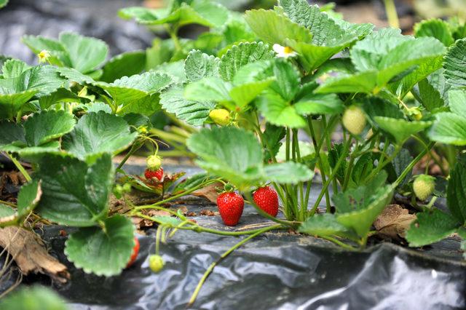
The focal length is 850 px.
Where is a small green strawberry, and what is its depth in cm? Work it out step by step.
Pixel: (354, 119)
Edges: (351, 105), (357, 134)
Size in pixels = √((357 - 351)² + (134 - 105)²) = 30 px
Real size ≈ 2.7 cm
Depth = focal length · real size / size in pixels = 850 · 2.7 / 30 = 76.5 cm
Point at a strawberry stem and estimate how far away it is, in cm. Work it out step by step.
Pixel: (221, 259)
Edges: (187, 305), (280, 225)
Size in pixels = √((280 - 187)² + (305 - 225)²) = 123 px
Real size ≈ 11.6 cm
Depth = focal length · real size / size in pixels = 850 · 11.6 / 123 = 80.2 cm
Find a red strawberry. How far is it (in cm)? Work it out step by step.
Pixel: (230, 207)
Edges: (228, 191), (231, 225)
Size in pixels = √((231 - 228)² + (225 - 191)²) = 34 px
Real size ≈ 3.6 cm
Depth = focal length · real size / size in pixels = 850 · 3.6 / 34 = 90.0 cm
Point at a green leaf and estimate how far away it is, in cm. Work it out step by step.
Pixel: (241, 159)
Edges: (188, 140), (308, 179)
Size in pixels = √((308 - 188)² + (179 - 140)²) = 126 px
Real size ≈ 11.3 cm
Depth = focal length · real size / size in pixels = 850 · 11.3 / 126 = 76.2 cm
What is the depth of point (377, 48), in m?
0.784
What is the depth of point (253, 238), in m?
0.857
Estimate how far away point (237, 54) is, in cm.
85.9
